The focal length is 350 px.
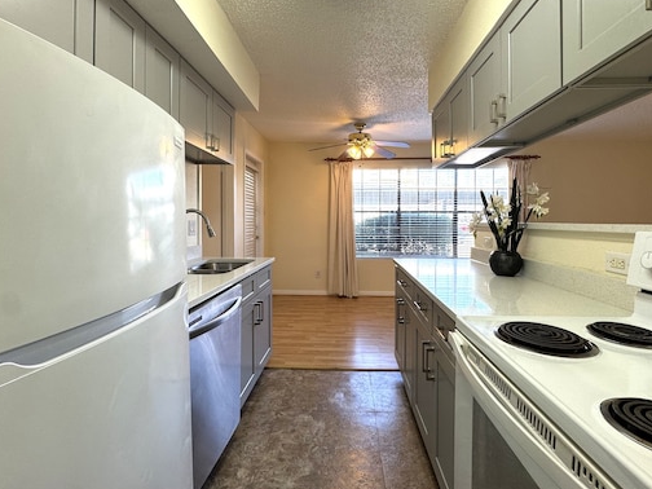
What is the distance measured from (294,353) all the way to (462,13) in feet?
9.40

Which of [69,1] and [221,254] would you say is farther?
[221,254]

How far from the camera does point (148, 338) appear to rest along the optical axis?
812 millimetres

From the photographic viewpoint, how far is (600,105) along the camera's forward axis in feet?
4.43

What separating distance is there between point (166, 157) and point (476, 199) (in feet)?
18.0

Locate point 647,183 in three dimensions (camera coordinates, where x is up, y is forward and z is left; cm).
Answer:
(28, 155, -146)

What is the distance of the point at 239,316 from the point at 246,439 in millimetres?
659

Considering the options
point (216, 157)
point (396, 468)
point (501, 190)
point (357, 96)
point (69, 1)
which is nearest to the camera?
point (69, 1)

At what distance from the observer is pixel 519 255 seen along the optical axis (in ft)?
6.28

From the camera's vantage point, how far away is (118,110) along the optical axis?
0.71 meters

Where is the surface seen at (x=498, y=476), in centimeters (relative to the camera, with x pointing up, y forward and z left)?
(-52, 77, -39)

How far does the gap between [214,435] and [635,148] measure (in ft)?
7.99

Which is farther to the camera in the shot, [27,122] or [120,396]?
[120,396]

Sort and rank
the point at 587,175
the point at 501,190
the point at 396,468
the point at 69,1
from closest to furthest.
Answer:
the point at 69,1
the point at 396,468
the point at 587,175
the point at 501,190

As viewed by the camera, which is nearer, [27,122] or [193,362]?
[27,122]

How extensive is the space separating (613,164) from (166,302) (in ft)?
7.22

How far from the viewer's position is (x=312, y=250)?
230 inches

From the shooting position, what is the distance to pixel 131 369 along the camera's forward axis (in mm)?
748

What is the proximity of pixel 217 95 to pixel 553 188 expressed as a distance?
8.65 ft

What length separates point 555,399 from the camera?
22.7 inches

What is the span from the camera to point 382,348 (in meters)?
3.31

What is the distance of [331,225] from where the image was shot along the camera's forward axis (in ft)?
18.7

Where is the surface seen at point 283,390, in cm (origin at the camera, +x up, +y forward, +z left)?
(-102, 246, 29)
